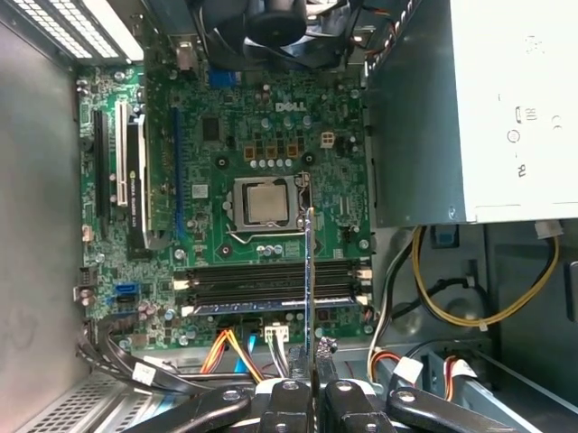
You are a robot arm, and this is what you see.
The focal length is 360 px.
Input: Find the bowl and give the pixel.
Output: I don't see the bowl anywhere in the frame.
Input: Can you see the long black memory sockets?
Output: yes
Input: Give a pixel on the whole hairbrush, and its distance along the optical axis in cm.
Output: I'd need a view that shows the whole hairbrush, and this one doesn't.
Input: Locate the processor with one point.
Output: x=268, y=200
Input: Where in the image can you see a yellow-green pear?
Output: I can't find the yellow-green pear in this picture.
